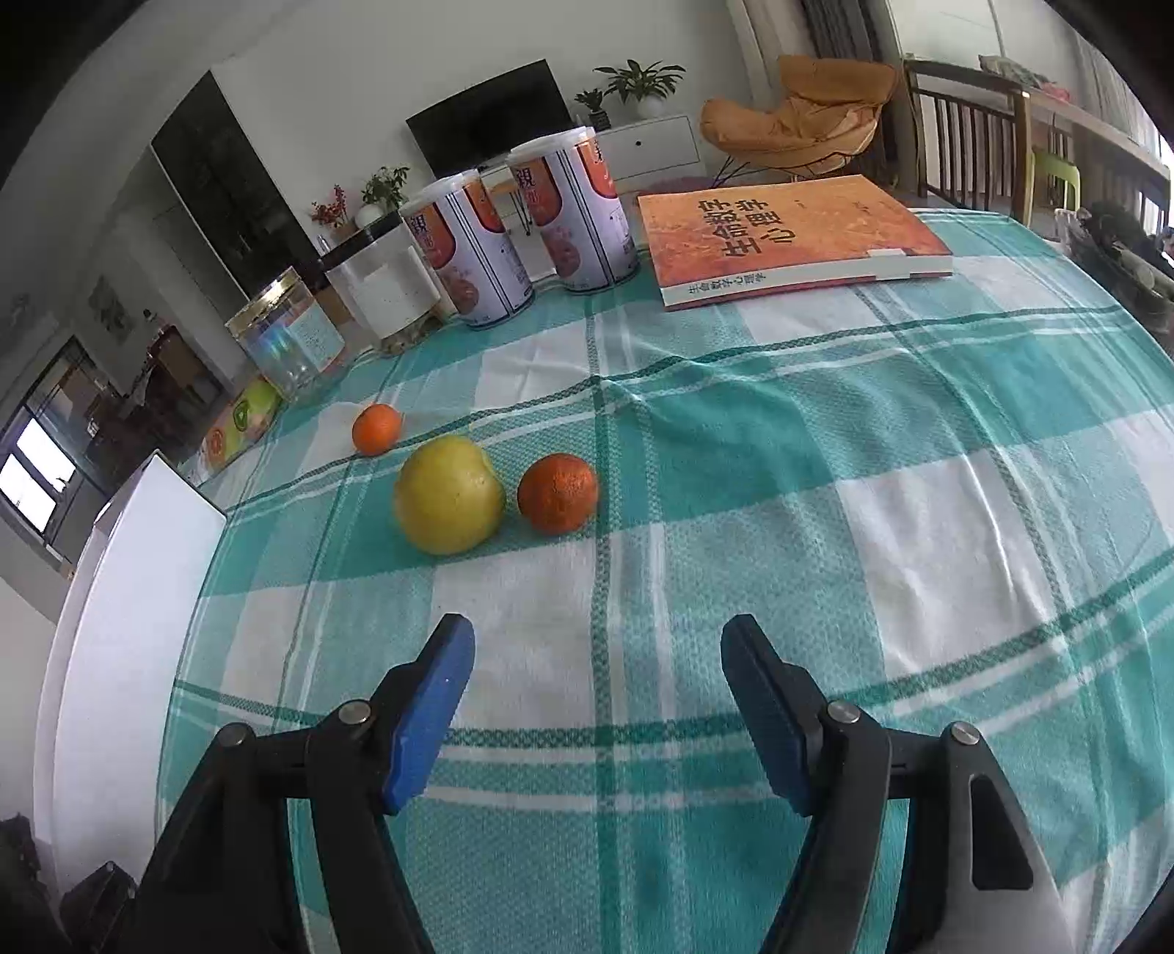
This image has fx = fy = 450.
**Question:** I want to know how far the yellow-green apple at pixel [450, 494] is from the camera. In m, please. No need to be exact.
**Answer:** Around 0.17 m.

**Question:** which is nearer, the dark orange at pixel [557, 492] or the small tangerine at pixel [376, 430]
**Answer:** The dark orange.

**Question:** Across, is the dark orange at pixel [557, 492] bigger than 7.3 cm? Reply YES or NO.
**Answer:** NO.

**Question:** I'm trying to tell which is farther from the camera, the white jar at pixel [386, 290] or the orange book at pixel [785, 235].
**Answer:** The white jar.

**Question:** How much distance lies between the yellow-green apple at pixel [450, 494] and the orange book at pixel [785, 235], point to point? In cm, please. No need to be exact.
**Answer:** Around 26 cm.

